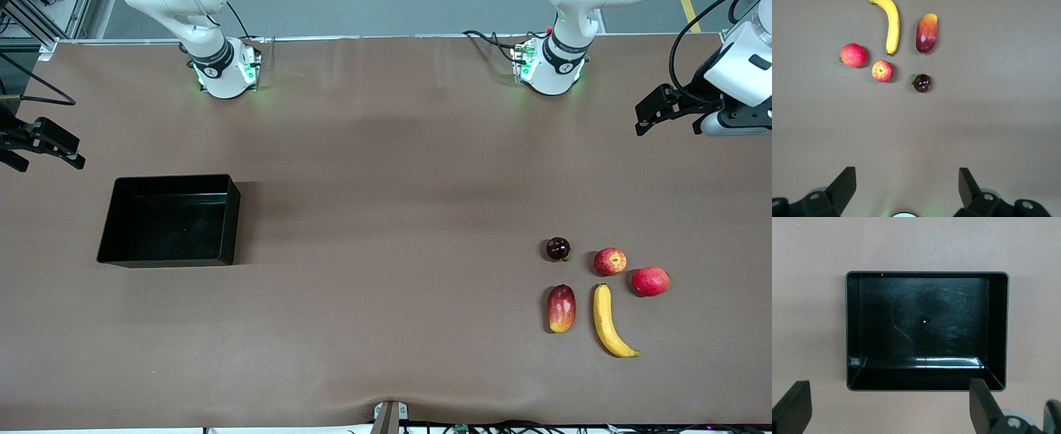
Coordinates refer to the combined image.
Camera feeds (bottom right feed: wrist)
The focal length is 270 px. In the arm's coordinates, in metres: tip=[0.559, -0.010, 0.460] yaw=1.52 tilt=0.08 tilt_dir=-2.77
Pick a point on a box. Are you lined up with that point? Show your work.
Box: pixel (927, 275)
Spot straight below the gripper: (908, 301)
Offset right in the picture ≈ 0.045 m
Offset up in the picture ≈ 0.061 m
Picture right, in the arm's axes = (cos(yaw), sin(yaw)) = (cos(1.52), sin(1.52)) = (0.051, 0.999)
Picture up, in the arm's axes = (-sin(yaw), cos(yaw)) = (-0.999, 0.051)
Move = offset right · picture right + offset up · picture up = 0.045 · (0.051, 0.999) + 0.061 · (-0.999, 0.051) = (-0.059, 0.048) m
New position = tip + move = (0.559, -0.010) + (-0.059, 0.048) = (0.500, 0.038) m
Length of the move = √((-0.059)² + 0.048²) = 0.076 m
Lined up (within 0.02 m)? 0.076 ≥ 0.02, so no
